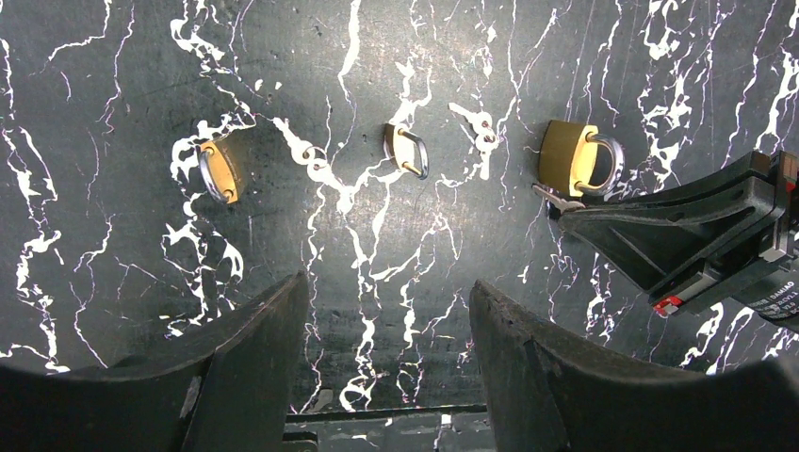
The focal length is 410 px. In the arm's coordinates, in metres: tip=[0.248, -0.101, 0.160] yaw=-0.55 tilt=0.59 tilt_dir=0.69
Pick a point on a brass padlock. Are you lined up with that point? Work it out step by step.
Brass padlock: at (573, 140)
Going straight down, the gripper lands at: (343, 190)
Gap right in the picture: about 0.149 m
Gap up in the picture: about 0.036 m
Picture right, in the arm's axes = (cos(yaw), sin(yaw)) = (cos(-0.55), sin(-0.55)) = (0.853, -0.523)
Picture up, in the arm's axes = (-sin(yaw), cos(yaw)) = (0.523, 0.853)
Move = gap right * picture right + gap up * picture up = 0.149 * (0.853, -0.523) + 0.036 * (0.523, 0.853) = (0.146, -0.047) m
New position = tip + move = (0.248, -0.101) + (0.146, -0.047) = (0.394, -0.148) m
Length of the move = sqrt(0.146^2 + (-0.047)^2) = 0.153 m
Lined up (within 0.02 m)? 0.153 >= 0.02, so no
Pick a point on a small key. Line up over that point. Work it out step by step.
Small key: at (564, 206)
Going straight down, the gripper lands at: (343, 190)
Gap right in the picture: about 0.166 m
Gap up in the picture: about -0.017 m
Picture right, in the arm's axes = (cos(yaw), sin(yaw)) = (cos(-0.55), sin(-0.55)) = (0.853, -0.523)
Picture up, in the arm's axes = (-sin(yaw), cos(yaw)) = (0.523, 0.853)
Move = gap right * picture right + gap up * picture up = 0.166 * (0.853, -0.523) + (-0.017) * (0.523, 0.853) = (0.133, -0.101) m
New position = tip + move = (0.248, -0.101) + (0.133, -0.101) = (0.381, -0.202) m
Length of the move = sqrt(0.133^2 + (-0.101)^2) = 0.167 m
Lined up to begin with (within 0.02 m)? 0.167 >= 0.02, so no
